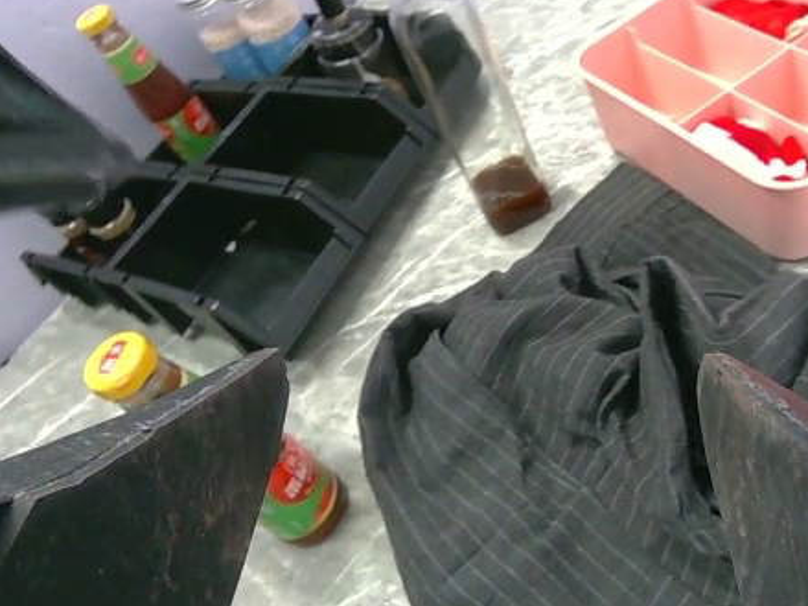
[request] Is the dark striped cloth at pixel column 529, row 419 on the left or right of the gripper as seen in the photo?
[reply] right
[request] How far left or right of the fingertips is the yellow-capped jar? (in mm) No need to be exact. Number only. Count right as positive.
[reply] -176
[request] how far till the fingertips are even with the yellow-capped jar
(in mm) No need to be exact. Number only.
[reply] 100
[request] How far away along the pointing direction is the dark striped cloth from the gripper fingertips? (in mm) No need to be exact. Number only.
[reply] 137
